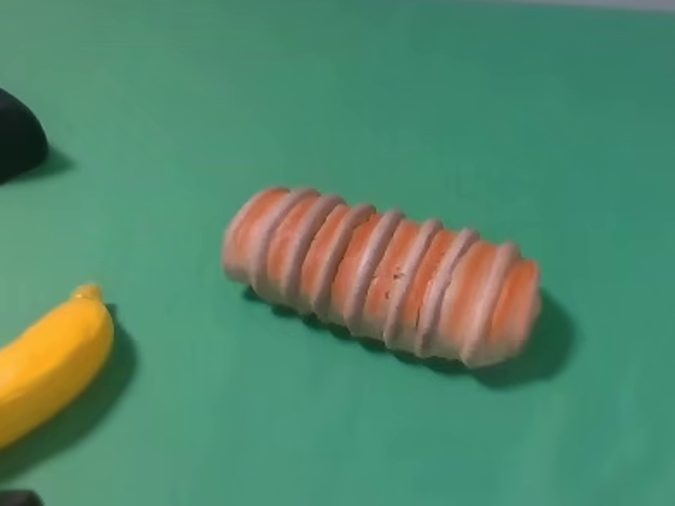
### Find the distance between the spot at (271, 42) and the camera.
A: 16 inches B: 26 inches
B: 26 inches

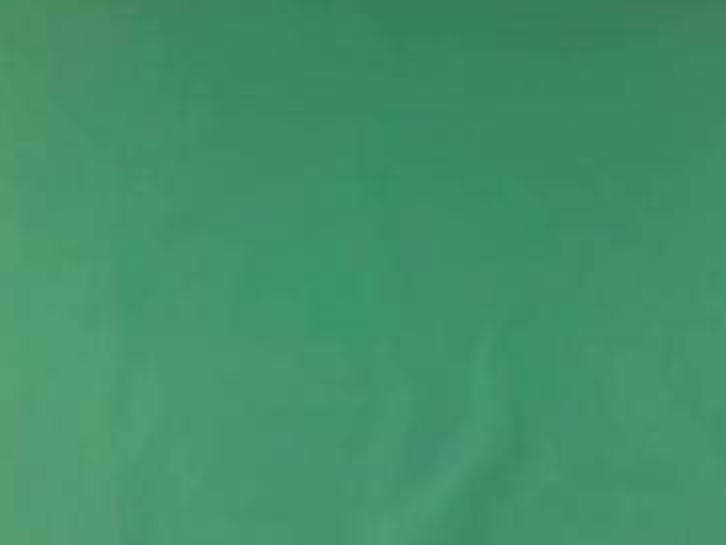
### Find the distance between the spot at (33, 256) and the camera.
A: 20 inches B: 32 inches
A: 20 inches

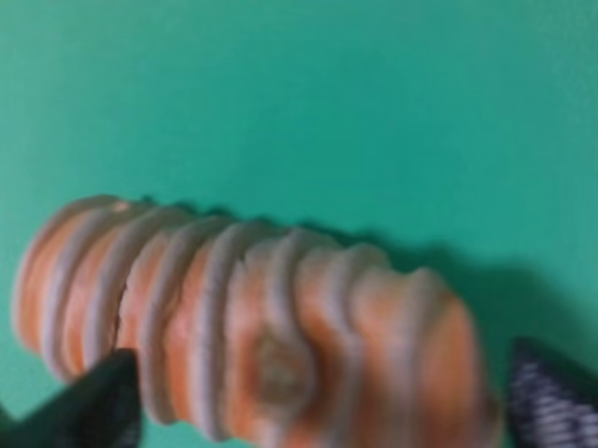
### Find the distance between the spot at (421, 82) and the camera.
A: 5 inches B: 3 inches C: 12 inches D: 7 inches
D: 7 inches

